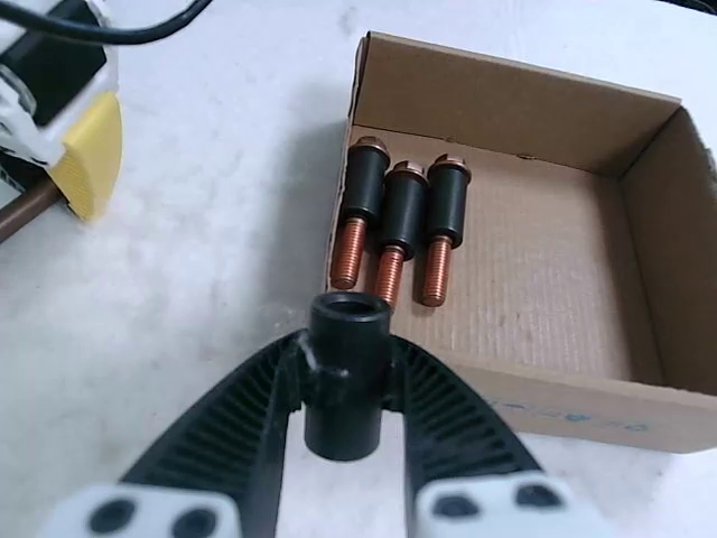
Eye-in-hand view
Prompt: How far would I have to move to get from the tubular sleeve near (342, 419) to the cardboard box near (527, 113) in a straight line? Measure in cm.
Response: 17.3

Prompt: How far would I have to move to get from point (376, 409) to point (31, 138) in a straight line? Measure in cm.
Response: 12.4

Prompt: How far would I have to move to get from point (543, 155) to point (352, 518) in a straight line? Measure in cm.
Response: 18.7

